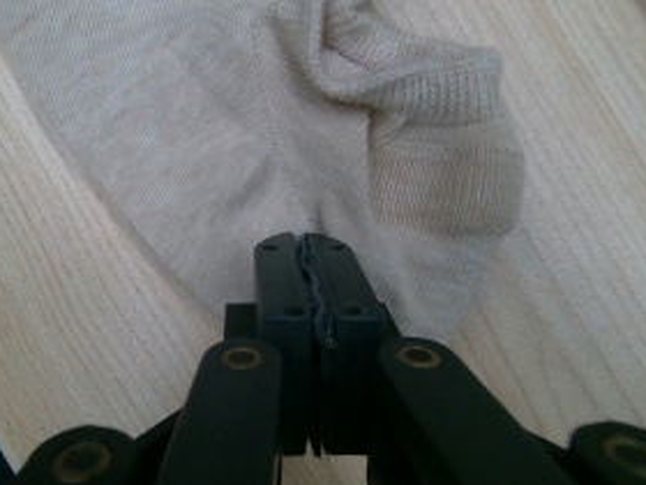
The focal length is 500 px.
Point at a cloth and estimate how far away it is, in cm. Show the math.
Position in the image: (257, 116)
Edges: (63, 151), (520, 151)
Span in the image = 520 - 63 = 457 px
True span ~ 10.2 cm
Distance = focal length * true span / span in the image = 500 * 10.2 / 457 = 11.2 cm
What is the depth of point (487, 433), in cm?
5.0
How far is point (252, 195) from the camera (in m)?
0.113
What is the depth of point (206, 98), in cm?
11.5
